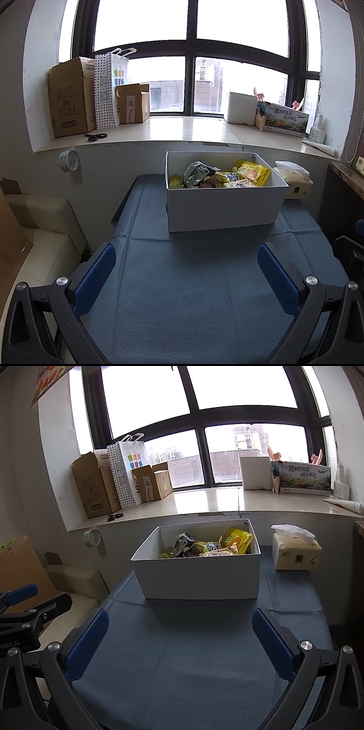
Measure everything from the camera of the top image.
Along the viewing direction, how far away is the printed carton seen at (x=286, y=118) in cm? 77.5 cm
Which would the camera see as farther away: the cream seat seen at (x=42, y=224) or the white open box seen at (x=223, y=208)? the cream seat
Say the depth of the paper bag seen at (x=109, y=89). Report lengths in cm. 65.2 cm
From end to end, how long is the grey foil bag seen at (x=197, y=173) in cm? 8.7 cm
